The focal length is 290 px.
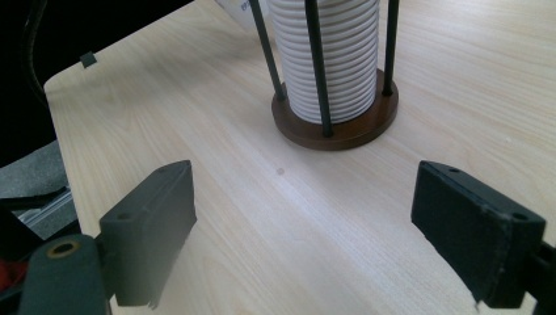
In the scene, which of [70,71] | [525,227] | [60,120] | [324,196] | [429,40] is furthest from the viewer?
[70,71]

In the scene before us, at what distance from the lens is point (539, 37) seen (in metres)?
0.250

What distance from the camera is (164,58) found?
385 millimetres

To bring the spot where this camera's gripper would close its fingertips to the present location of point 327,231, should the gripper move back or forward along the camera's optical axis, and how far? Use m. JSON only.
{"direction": "forward", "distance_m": 0.071}

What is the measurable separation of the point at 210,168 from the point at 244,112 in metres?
0.068

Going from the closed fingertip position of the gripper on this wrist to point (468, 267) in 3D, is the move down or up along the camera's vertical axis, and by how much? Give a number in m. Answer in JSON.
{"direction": "down", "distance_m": 0.022}

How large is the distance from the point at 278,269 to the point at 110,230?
0.424 feet

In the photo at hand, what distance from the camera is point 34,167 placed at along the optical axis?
132.8cm

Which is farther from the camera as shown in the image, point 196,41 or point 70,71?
point 70,71

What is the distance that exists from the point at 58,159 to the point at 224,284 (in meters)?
1.522

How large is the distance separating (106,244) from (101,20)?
3.751 ft

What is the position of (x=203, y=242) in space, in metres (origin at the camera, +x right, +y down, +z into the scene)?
(-0.051, 0.059, 0.198)

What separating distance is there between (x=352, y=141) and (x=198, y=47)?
269mm

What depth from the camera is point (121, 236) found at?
0.209 ft

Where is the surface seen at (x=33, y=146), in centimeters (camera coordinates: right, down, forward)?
(-112.3, -4.9, 130.1)

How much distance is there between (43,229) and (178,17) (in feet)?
3.537

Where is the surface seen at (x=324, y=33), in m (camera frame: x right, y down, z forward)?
(0.028, -0.074, 0.170)

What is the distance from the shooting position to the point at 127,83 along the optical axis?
36.5 centimetres

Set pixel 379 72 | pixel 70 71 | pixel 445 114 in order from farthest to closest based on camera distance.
pixel 70 71 → pixel 379 72 → pixel 445 114

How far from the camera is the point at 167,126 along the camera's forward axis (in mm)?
288

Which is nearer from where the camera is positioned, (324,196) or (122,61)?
(324,196)

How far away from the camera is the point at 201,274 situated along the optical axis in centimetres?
18.4

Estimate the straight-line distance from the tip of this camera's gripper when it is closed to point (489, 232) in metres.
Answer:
0.063

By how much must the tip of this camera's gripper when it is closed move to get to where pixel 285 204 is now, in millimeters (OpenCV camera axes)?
(-3, 27, 90)

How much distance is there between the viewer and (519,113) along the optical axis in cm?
20.6

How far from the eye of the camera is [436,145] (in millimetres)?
206
